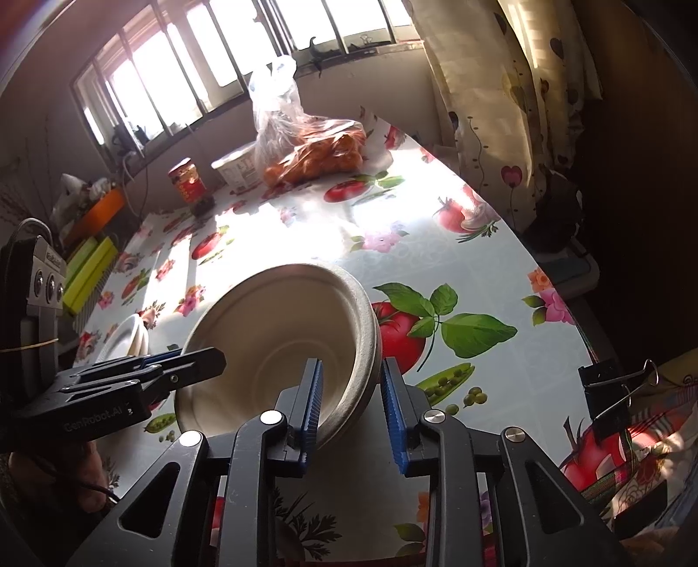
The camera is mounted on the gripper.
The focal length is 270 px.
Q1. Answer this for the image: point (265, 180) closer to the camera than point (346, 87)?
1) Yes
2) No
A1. 1

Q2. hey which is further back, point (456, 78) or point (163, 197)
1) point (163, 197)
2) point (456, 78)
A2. 1

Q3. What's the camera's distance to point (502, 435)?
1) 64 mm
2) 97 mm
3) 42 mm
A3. 1

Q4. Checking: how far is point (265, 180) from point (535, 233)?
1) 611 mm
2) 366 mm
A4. 1

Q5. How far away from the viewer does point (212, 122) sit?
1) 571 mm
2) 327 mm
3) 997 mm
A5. 1

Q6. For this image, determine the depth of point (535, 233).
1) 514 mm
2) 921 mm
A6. 1

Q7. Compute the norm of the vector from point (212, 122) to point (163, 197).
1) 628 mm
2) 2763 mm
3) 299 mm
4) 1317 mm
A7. 3

